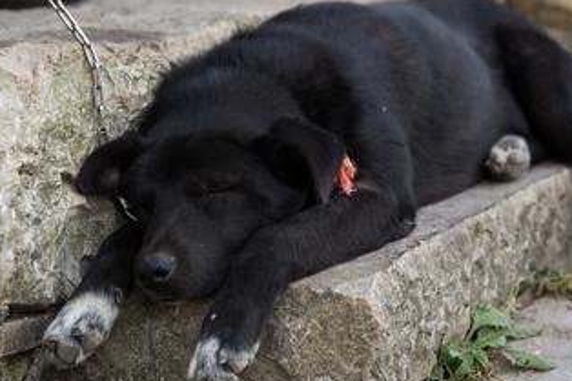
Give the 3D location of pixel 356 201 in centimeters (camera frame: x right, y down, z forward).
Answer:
(17, 3, 355)

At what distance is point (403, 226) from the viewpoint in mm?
3680

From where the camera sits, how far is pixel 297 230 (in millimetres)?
3388

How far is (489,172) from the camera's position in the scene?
4.47 metres

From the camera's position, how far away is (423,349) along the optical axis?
3523mm

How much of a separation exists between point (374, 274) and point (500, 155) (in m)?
1.22

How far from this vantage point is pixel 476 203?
4.11 metres

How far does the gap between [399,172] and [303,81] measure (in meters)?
0.33

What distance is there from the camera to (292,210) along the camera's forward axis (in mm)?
3484

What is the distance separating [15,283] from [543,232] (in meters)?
1.68

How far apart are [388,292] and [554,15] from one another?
3.32m

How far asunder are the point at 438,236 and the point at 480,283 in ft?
0.91

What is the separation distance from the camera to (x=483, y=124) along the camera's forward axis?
4.47 m

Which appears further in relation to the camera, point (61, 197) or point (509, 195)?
point (509, 195)

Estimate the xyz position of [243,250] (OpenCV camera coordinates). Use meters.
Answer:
(-0.10, 0.13, 3.33)

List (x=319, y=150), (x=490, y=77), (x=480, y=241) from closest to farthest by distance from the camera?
(x=319, y=150) < (x=480, y=241) < (x=490, y=77)

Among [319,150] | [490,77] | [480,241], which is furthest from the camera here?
[490,77]

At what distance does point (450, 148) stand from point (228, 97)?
92cm

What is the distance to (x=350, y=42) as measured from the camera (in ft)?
13.1

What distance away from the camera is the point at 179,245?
3255 mm

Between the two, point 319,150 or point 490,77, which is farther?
point 490,77

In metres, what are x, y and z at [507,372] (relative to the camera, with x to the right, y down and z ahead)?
(0.55, 0.46, 3.79)

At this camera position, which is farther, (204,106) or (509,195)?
(509,195)
